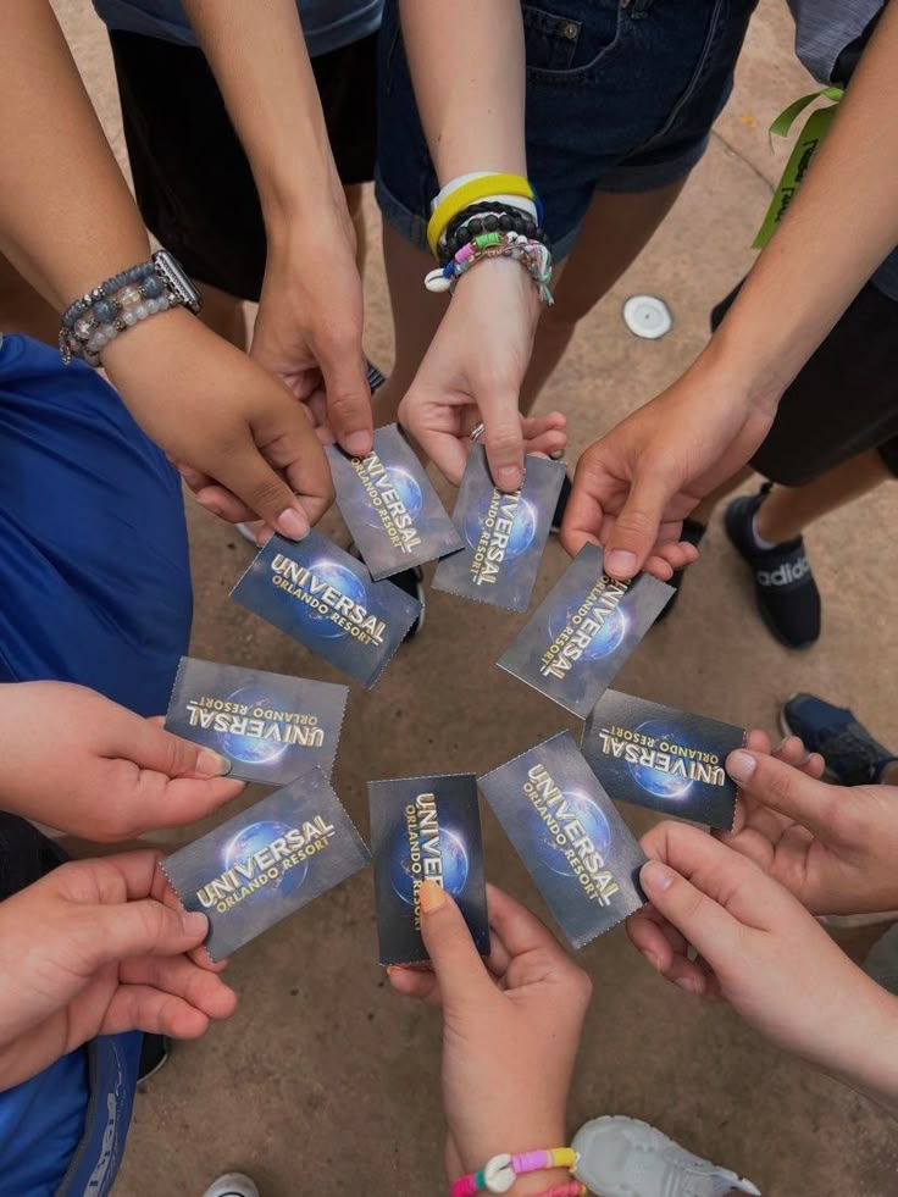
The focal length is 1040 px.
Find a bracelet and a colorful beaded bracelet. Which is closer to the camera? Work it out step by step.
Bracelet: pixel (123, 306), depth: about 46.9 cm
Colorful beaded bracelet: pixel (497, 249), depth: about 53.6 cm
Comparison: 46.9 < 53.6
Answer: bracelet
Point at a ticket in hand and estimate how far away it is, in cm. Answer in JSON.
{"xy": [569, 837], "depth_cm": 52.0}
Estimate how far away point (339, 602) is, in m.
0.556
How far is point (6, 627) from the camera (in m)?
0.486
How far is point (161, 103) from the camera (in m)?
0.565
